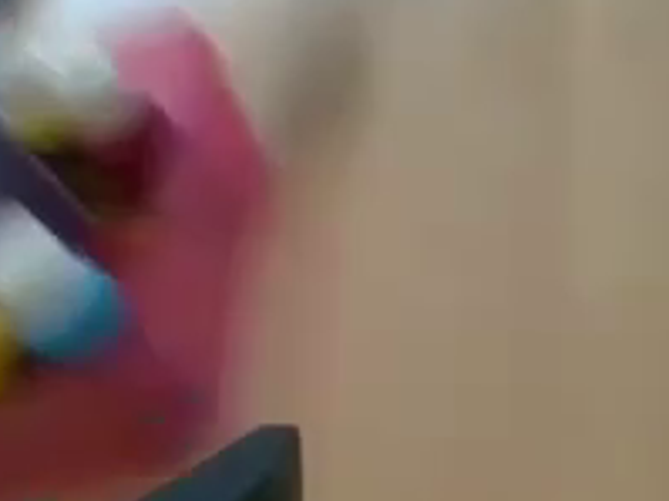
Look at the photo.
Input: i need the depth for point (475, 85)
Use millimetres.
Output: 463 millimetres
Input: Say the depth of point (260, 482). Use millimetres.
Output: 91 millimetres
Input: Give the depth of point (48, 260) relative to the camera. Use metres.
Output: 0.344 metres
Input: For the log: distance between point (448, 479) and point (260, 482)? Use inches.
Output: 10.1 inches
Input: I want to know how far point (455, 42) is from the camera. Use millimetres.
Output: 491 millimetres
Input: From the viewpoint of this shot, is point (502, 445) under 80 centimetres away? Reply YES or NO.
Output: YES
